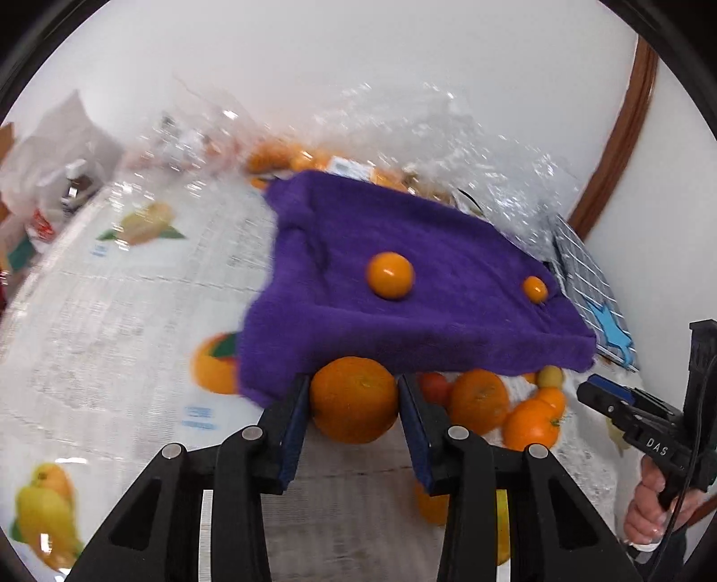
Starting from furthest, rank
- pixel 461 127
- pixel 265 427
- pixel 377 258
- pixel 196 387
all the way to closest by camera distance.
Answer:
1. pixel 461 127
2. pixel 377 258
3. pixel 196 387
4. pixel 265 427

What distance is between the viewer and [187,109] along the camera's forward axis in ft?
0.69

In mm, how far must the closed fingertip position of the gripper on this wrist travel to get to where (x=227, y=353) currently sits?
71

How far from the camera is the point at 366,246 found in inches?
9.95

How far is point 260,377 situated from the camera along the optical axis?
0.13 m

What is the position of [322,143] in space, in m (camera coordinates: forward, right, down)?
(0.336, -0.045, -0.235)

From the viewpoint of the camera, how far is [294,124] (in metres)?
0.35

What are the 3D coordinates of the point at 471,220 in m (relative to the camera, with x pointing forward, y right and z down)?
(0.334, 0.157, -0.121)

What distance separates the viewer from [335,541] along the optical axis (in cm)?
9.0

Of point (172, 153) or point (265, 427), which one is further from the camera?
point (172, 153)

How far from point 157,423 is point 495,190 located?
0.47 metres

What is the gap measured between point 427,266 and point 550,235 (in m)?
0.28

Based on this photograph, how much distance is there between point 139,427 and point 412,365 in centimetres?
15.7

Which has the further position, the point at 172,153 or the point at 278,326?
the point at 172,153

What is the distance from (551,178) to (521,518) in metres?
0.39

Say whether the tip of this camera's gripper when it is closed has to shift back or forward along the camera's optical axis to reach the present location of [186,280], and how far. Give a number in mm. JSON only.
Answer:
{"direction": "forward", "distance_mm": 34}

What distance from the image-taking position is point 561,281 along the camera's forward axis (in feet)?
1.14

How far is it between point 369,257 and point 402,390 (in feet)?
0.52

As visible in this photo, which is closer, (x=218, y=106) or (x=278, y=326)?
(x=278, y=326)

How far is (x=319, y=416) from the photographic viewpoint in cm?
10.7

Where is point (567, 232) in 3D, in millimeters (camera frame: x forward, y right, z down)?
(421, 435, -161)

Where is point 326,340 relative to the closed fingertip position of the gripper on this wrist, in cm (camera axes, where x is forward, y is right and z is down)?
(0.1, -1.3, -2.0)

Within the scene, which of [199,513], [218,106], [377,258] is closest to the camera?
[199,513]

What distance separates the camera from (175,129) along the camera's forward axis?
0.674 feet

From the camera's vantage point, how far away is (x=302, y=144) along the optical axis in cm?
33.2

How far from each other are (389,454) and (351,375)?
58 mm

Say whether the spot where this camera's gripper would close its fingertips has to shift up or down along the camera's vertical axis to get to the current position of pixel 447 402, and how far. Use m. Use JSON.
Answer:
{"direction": "down", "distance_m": 0.019}
